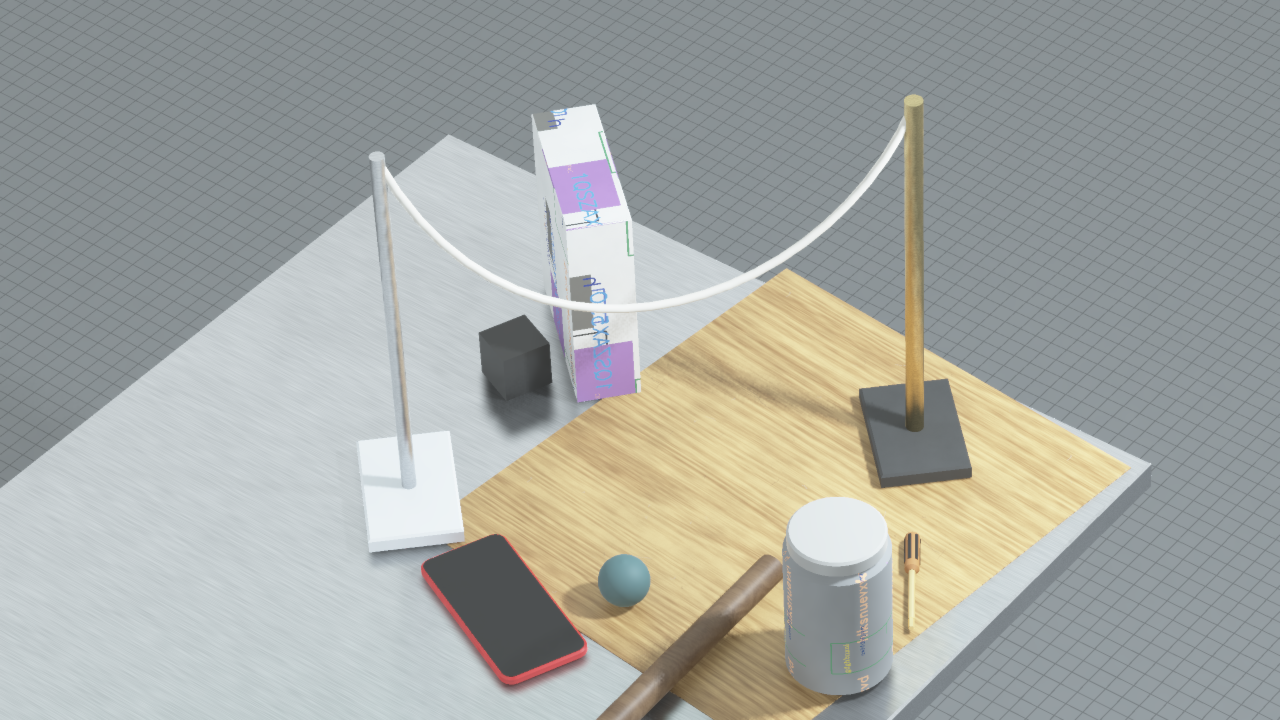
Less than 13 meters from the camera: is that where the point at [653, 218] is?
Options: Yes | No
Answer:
Yes
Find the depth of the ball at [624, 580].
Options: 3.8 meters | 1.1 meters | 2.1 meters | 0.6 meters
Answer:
3.8 meters
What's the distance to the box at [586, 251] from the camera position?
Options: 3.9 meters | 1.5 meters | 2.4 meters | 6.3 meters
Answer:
3.9 meters
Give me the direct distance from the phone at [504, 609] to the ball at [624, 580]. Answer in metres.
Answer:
0.1 meters
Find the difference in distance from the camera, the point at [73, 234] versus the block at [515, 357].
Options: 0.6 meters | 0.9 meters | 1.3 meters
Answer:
1.3 meters
